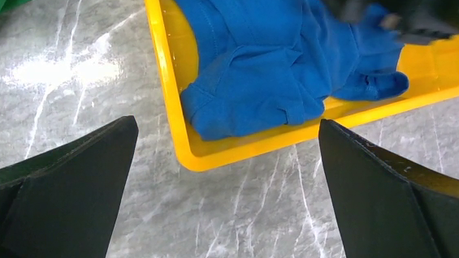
Prompt: What's the straight-line gap from fingertip to the yellow tray @ 448,69?
1. 937 millimetres
2. 377 millimetres
3. 594 millimetres
Response: 2

